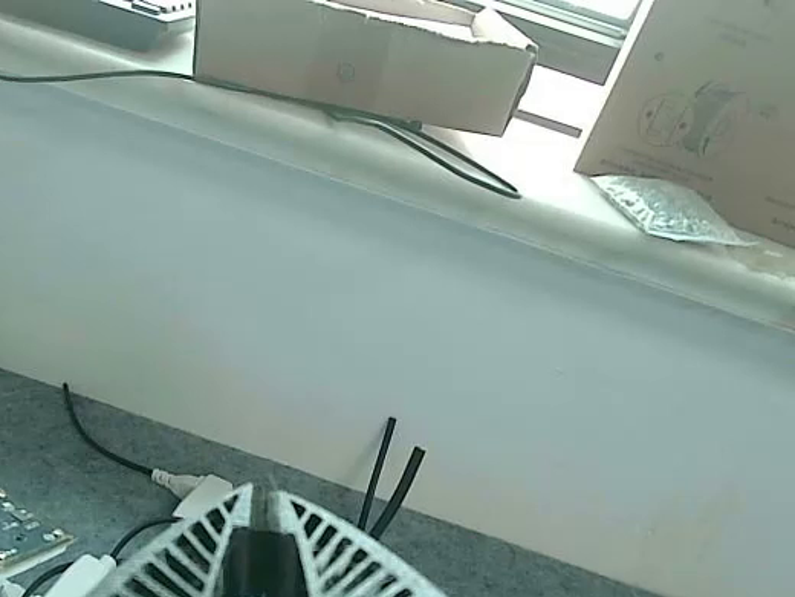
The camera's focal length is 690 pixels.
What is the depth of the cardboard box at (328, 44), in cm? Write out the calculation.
Physical size ≈ 18.3 cm
Edges: (198, 23), (528, 78)
Apparent size = sqrt((528 - 198)^2 + (78 - 23)^2) = 335 px
Depth = focal length * physical size / apparent size = 690 * 18.3 / 335 = 37.7 cm
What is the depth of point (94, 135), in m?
0.431
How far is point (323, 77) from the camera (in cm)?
38.0
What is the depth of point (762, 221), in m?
0.406
